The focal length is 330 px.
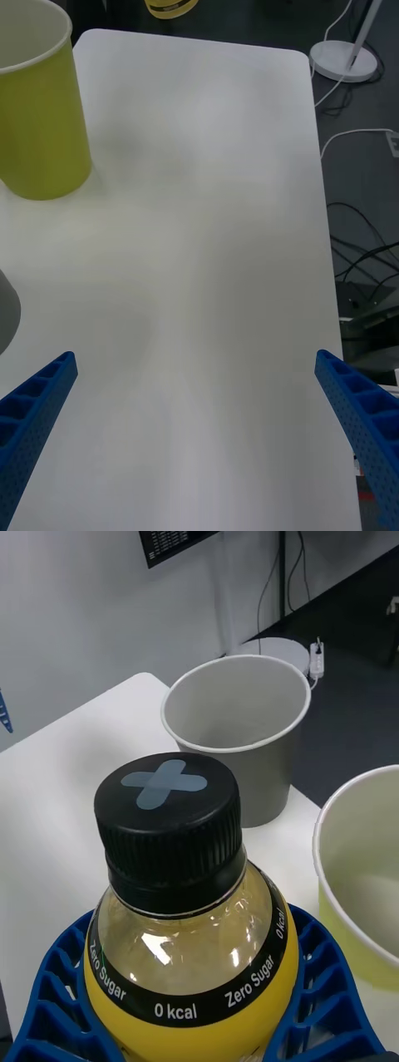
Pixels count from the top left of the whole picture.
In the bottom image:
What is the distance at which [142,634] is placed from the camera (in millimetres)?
1850

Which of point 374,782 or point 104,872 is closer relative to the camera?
point 374,782

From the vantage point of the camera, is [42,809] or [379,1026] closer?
[379,1026]

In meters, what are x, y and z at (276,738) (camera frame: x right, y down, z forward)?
(0.098, -0.074, 0.398)

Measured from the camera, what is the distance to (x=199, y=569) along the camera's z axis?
1.82 metres

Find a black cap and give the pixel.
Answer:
[171, 829]

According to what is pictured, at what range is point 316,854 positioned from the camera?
30.0cm

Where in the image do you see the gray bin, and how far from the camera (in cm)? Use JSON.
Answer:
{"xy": [237, 730], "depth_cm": 62.0}

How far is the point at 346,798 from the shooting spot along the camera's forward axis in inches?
13.46

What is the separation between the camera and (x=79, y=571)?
148.0cm

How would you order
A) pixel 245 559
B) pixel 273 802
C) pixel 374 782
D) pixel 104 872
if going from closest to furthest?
pixel 374 782
pixel 273 802
pixel 104 872
pixel 245 559

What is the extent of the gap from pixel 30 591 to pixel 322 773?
1543mm

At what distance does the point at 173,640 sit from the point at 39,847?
5.641ft

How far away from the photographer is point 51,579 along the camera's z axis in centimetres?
143.1

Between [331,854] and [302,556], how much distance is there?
8.203ft

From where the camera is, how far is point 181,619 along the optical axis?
1936 millimetres

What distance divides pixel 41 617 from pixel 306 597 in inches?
75.06

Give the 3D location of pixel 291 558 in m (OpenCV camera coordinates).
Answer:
(0.621, -1.579, 2.102)

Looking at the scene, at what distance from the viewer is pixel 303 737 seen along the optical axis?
1695 millimetres
